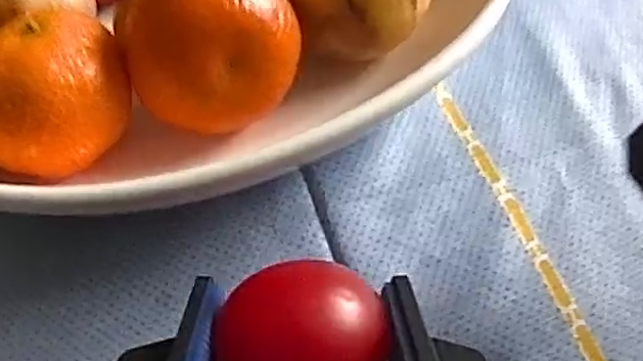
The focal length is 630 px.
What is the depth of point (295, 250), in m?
0.162
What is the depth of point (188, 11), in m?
0.149
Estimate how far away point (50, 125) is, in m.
0.145
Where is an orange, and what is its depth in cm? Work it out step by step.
Location: (215, 42)
Opposite edges: (130, 27), (298, 65)
Size in pixels = √((298 - 130)² + (65 - 27)²) = 172 px
Physical size ≈ 4.3 cm
Depth = focal length · physical size / size in pixels = 630 · 4.3 / 172 = 15.8 cm
